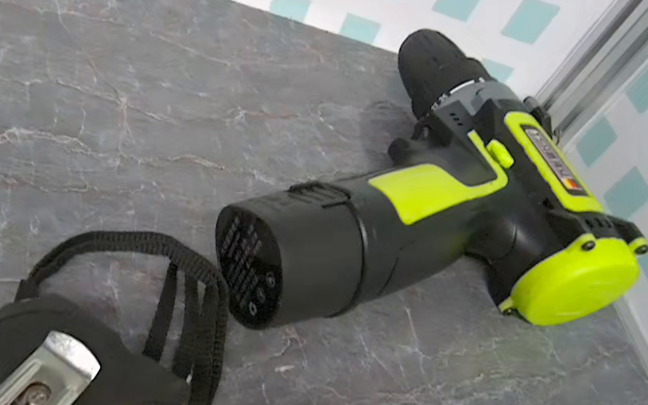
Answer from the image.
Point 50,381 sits 134 mm from the camera.
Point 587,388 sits 283 mm from the camera.
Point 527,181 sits 289 mm from the camera.
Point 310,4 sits 446 mm from the camera.
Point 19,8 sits 291 mm from the camera.
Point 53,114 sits 248 mm from the camera.
